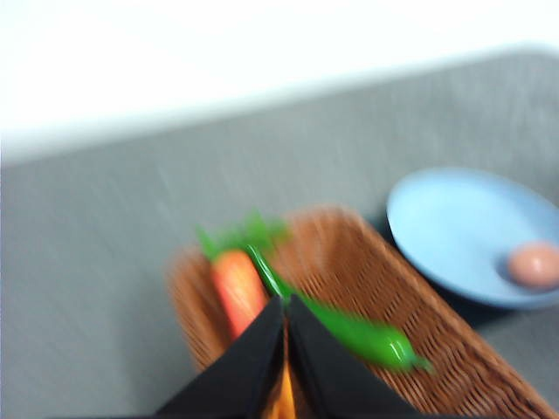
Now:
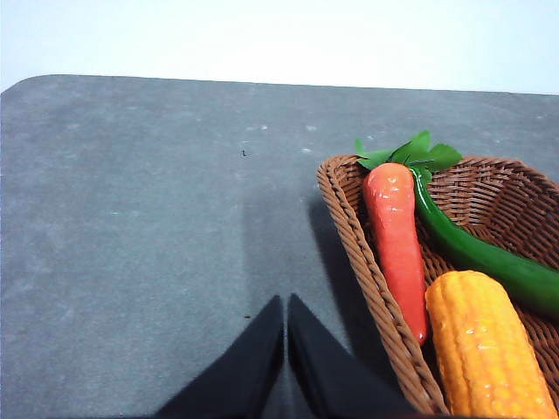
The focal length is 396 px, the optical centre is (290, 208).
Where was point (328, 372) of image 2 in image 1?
on the gripper
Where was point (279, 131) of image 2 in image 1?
[140, 199]
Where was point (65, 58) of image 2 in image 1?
out of view
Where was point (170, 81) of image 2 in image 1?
[11, 159]
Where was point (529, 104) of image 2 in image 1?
[365, 100]
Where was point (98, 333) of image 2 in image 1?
out of view
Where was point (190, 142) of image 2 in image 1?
[48, 243]
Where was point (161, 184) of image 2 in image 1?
[25, 310]
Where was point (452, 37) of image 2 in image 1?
[284, 54]
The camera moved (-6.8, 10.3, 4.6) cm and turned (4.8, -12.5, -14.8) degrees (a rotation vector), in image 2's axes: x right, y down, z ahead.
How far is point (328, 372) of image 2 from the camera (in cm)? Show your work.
Match in image 1: it moves with the camera, so can't triangulate
Estimated depth ≈ 8.0 cm
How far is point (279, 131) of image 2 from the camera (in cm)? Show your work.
Match in image 1: (140, 199)
Lens distortion: small
Without the rotation = (140, 199) rotated by (-4.8, 12.5, 14.8) degrees = (235, 206)
Shift in y = 206 - 131 = 75 px
Pixels from centre = 206 - 208 = -2 px
Depth = (focal length · move down - pixels from centre · move ahead) / shift = (396 · 10.3 - (-2) · 4.6) / 75 = (4078.8 - (-9.2)) / 75 = 4088 / 75 = 54.5 cm
